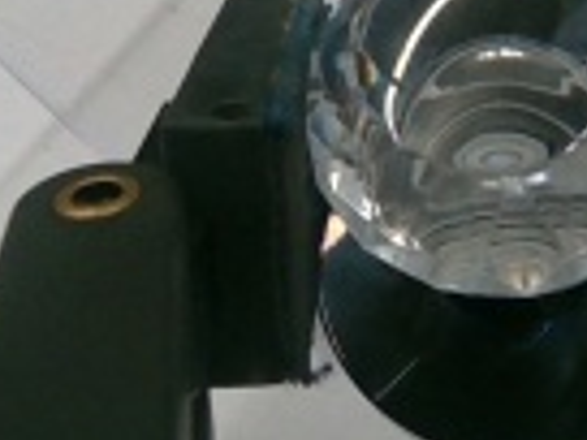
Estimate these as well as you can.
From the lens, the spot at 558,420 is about 4 in away.
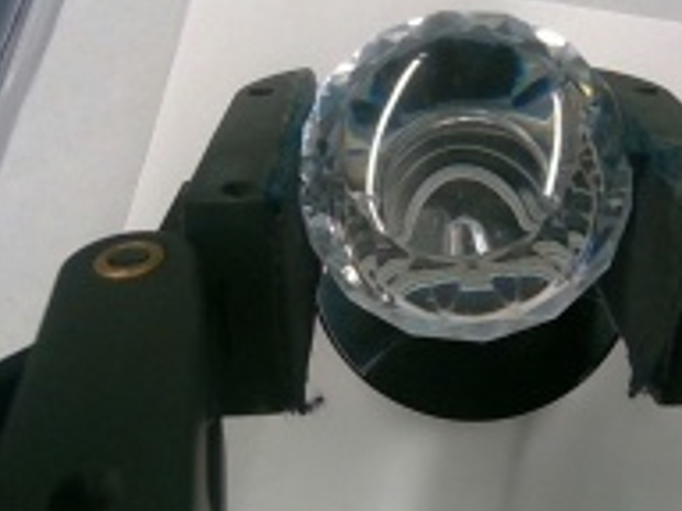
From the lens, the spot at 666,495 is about 5 in away.
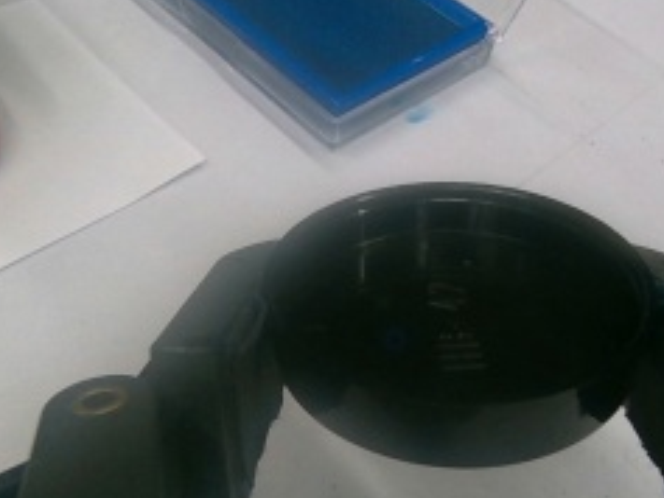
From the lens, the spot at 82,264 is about 7 in away.
